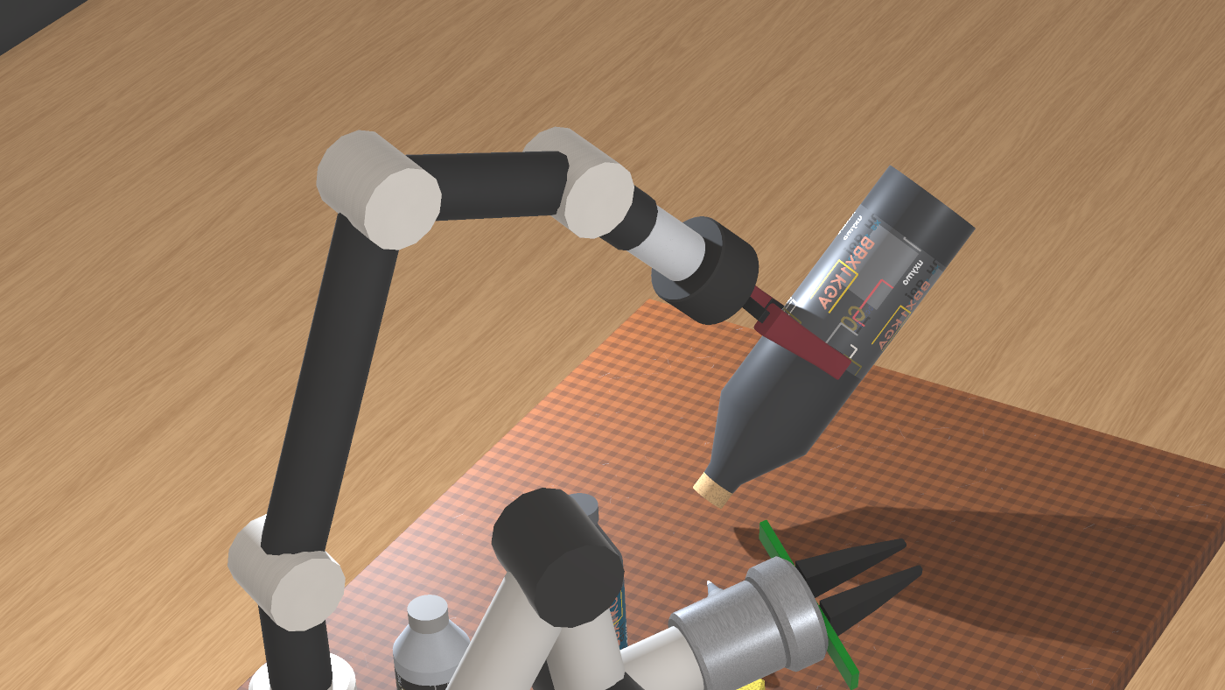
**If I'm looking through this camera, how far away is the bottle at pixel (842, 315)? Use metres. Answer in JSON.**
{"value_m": 2.28}

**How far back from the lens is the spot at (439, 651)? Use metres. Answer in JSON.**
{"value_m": 2.08}

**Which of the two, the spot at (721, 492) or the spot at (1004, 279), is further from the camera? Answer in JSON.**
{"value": "spot at (1004, 279)"}

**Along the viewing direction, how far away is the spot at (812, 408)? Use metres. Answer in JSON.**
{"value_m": 2.29}

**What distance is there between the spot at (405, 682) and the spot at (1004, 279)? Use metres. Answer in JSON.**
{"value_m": 1.99}

